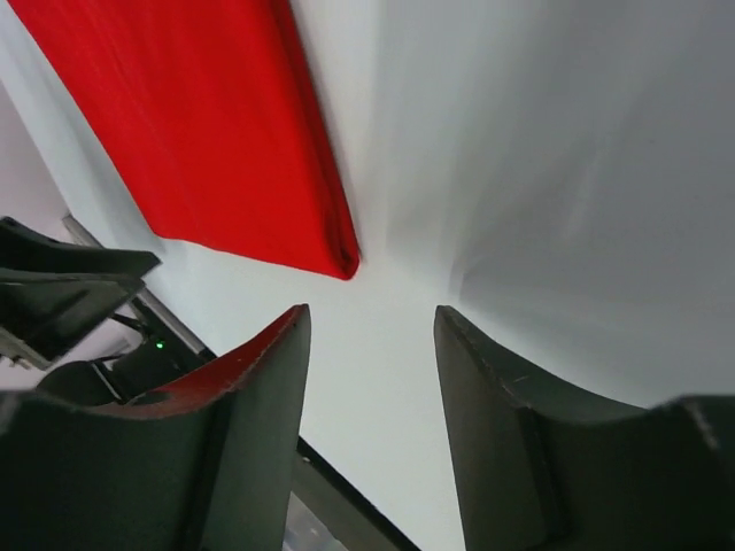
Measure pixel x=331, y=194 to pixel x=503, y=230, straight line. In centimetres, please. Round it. About 7 centimetres
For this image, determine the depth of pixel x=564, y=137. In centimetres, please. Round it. About 12 centimetres
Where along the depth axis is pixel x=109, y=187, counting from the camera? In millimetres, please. About 419 millimetres
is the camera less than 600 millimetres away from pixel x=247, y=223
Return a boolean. True
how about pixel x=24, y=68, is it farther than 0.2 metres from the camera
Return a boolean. True
